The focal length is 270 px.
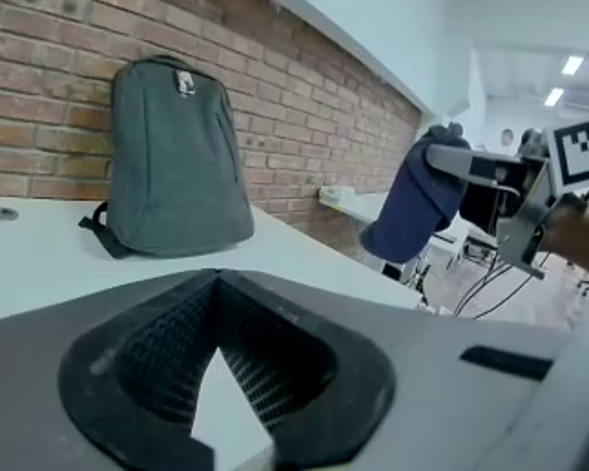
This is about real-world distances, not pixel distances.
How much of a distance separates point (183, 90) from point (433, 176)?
1.623 feet

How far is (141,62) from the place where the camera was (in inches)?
16.67

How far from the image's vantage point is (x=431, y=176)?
310 mm

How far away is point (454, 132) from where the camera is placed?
0.974 ft

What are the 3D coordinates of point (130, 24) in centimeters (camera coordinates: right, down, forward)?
(-34.6, -45.2, 40.6)

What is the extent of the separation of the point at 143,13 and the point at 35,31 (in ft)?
0.83

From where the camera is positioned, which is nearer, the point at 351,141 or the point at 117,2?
the point at 117,2

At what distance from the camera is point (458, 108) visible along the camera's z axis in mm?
2127

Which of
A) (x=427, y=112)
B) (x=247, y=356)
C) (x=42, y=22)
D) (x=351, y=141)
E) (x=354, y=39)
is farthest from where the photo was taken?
(x=427, y=112)

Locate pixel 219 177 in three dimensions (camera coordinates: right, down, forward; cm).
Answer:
(-13.3, -10.0, 48.0)

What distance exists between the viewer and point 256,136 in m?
0.85

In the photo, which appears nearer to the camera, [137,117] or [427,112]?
[137,117]

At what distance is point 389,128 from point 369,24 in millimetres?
864

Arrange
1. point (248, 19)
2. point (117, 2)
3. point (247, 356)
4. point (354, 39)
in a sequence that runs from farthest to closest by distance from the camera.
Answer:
point (354, 39), point (248, 19), point (117, 2), point (247, 356)

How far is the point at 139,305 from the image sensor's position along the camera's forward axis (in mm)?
81

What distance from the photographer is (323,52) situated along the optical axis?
3.107 feet

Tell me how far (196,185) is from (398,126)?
1.77 metres

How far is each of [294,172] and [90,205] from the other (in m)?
0.77

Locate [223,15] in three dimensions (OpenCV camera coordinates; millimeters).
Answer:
(-164, -589, 569)

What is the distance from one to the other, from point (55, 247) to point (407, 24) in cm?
172.5

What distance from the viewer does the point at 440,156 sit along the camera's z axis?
295 mm

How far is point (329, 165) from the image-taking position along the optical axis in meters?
1.28

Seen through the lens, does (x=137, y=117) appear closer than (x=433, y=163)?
No
